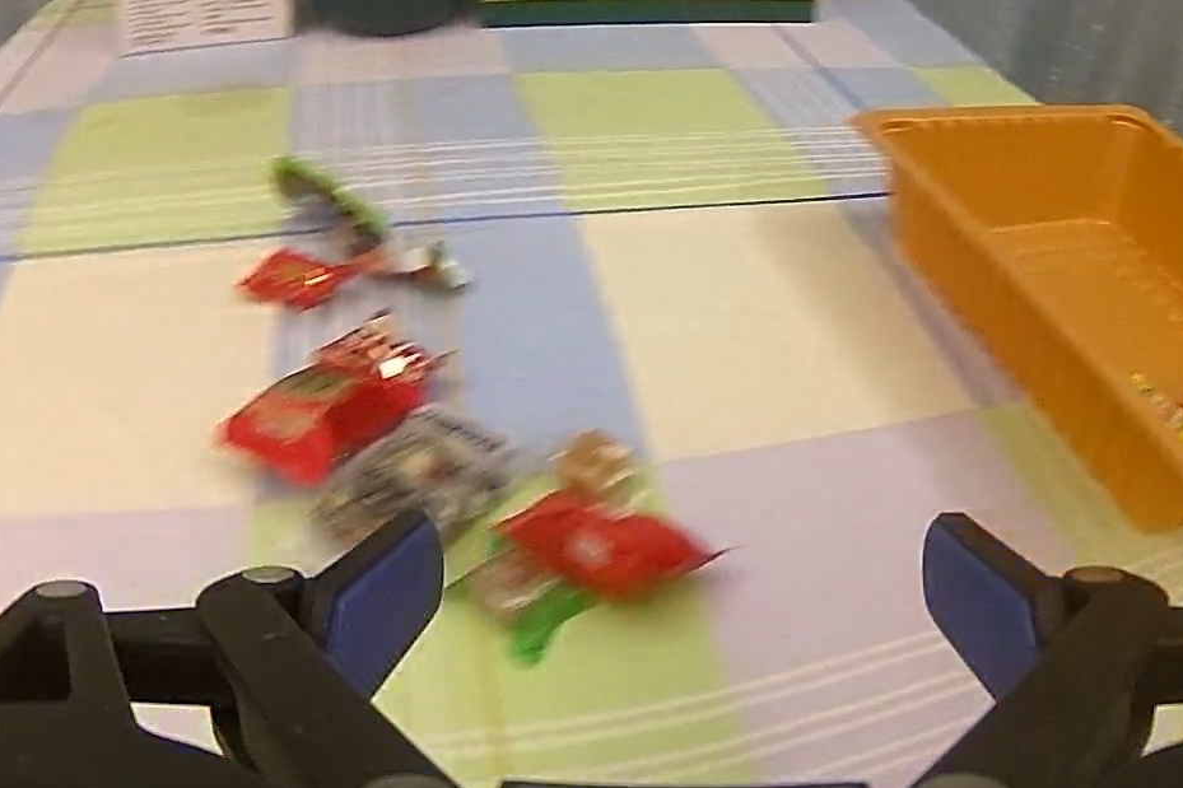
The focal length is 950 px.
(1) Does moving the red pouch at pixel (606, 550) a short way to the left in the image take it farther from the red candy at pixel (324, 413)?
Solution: No
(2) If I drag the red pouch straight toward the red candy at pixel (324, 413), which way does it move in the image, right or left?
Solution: Left
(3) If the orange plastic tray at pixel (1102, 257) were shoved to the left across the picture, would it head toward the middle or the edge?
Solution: The middle
